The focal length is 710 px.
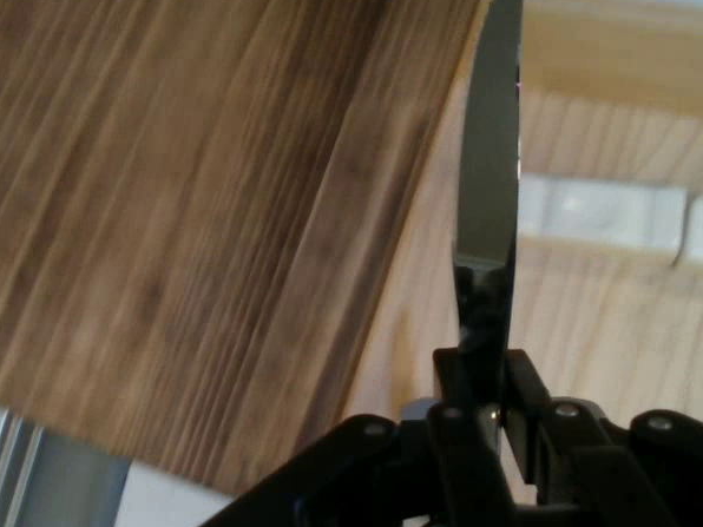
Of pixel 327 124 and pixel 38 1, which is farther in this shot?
pixel 38 1

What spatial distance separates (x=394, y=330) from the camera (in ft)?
1.56

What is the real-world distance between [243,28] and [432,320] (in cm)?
22.0

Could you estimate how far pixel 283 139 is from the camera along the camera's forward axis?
0.41 metres

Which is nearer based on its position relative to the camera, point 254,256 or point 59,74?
point 254,256

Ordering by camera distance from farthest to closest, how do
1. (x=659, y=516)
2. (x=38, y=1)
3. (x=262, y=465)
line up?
(x=38, y=1) > (x=262, y=465) > (x=659, y=516)

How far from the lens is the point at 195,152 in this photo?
424 mm

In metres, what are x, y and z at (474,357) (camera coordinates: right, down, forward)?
(0.029, 0.022, 0.169)

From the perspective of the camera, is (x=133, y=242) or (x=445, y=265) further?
(x=445, y=265)

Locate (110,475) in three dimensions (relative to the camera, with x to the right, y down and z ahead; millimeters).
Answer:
(-174, 154, 520)

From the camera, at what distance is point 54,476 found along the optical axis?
528 mm

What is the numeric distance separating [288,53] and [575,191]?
198mm

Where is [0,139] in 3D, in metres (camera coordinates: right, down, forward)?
(-0.223, -0.079, 0.460)

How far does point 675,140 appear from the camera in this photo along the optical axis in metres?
0.47

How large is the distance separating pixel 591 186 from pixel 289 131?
0.638ft

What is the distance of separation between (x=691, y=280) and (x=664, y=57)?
5.29 inches

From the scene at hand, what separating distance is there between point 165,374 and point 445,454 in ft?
0.96

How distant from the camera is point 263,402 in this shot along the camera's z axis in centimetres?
36.7

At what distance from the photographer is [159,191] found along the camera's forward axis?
1.383 ft

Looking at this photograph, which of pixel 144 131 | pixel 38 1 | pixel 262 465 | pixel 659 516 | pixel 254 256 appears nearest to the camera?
pixel 659 516

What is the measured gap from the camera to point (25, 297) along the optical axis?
0.42 m

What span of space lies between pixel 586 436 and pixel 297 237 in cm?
27.5

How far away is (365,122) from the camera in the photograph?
1.317 ft
